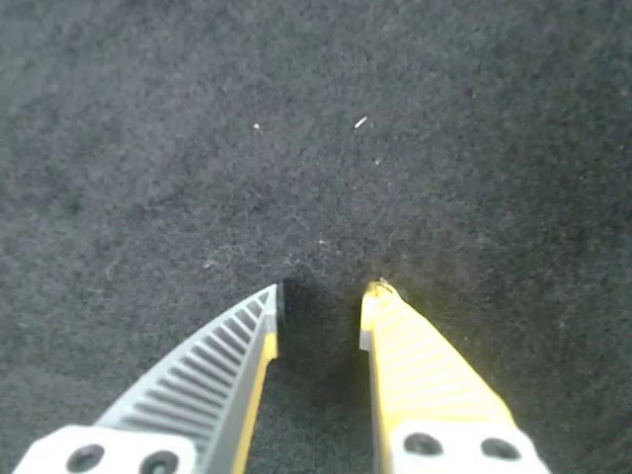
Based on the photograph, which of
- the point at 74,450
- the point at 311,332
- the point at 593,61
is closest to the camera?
the point at 74,450

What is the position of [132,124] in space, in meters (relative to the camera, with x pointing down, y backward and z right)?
(-0.027, -0.114, -0.043)

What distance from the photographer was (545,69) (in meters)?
0.10

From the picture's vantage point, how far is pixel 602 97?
0.346 feet

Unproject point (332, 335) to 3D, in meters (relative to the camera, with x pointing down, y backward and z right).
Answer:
(0.029, -0.127, 0.008)

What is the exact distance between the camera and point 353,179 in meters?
0.11

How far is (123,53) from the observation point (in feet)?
0.36

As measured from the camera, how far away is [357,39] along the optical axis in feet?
0.34

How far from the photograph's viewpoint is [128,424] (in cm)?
7.8

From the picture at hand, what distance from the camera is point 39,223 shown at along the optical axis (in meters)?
0.12

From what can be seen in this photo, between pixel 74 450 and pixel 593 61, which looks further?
pixel 593 61

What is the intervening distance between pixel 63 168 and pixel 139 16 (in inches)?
1.70

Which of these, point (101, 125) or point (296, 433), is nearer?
point (101, 125)

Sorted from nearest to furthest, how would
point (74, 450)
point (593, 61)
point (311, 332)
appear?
point (74, 450), point (593, 61), point (311, 332)

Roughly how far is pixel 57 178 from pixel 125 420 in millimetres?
70

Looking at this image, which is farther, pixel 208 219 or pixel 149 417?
pixel 208 219

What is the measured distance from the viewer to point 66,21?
0.355 ft

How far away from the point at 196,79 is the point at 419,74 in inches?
2.10

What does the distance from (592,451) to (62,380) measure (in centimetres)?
16.0

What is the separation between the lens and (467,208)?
114mm

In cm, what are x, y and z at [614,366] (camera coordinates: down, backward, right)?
(3.8, -12.6, 8.7)

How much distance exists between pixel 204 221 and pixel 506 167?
0.08m
